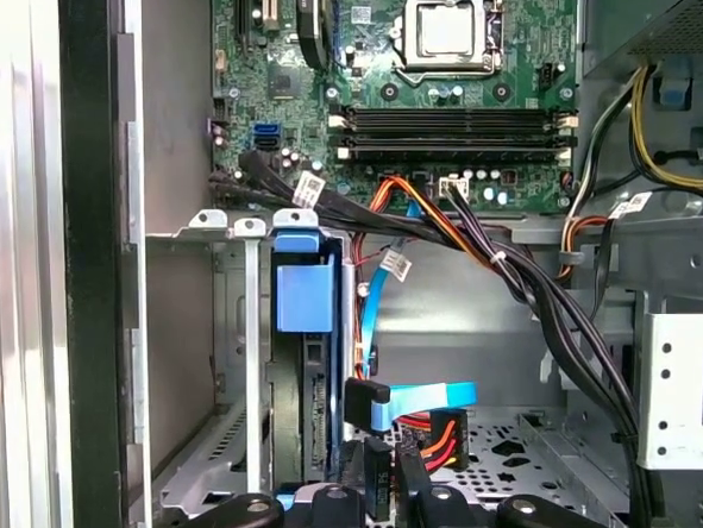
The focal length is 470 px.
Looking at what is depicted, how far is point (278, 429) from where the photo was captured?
0.627 feet

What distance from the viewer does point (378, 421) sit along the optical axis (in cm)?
13.1

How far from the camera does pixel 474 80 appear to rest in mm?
318

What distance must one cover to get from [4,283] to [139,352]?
25.0 centimetres

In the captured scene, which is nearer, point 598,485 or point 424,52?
point 598,485

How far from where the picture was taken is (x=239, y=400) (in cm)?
33.3

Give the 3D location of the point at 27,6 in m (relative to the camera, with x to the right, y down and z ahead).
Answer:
(-0.233, -0.185, 0.341)

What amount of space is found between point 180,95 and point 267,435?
19.0 centimetres

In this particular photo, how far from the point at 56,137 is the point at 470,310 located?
328mm

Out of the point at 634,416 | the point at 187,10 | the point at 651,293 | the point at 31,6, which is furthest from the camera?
the point at 31,6

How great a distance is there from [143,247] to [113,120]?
4.6 centimetres

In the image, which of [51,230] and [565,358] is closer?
[565,358]

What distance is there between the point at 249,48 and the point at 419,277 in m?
0.197

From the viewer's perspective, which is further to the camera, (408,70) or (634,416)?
(408,70)

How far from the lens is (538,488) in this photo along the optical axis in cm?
24.3

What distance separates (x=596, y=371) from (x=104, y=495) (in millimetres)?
217

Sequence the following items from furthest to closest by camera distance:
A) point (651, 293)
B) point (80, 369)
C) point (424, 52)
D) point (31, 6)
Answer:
1. point (31, 6)
2. point (424, 52)
3. point (651, 293)
4. point (80, 369)

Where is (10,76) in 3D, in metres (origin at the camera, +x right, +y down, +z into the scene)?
(-0.248, -0.136, 0.343)

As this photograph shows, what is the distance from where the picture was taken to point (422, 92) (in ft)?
1.047

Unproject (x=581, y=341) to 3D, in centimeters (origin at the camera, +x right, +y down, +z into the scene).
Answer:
(12.4, 4.2, 25.1)

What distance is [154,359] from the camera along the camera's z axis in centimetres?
23.3

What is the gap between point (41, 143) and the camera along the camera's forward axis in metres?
0.344

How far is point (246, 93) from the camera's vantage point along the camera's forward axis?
0.322m
